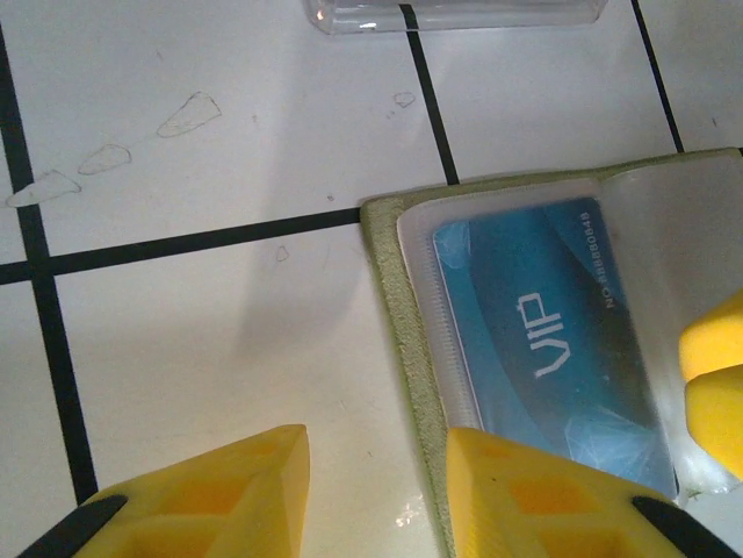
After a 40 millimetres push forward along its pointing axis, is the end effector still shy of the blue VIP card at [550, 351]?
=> no
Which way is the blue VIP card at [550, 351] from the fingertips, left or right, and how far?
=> right 45 millimetres
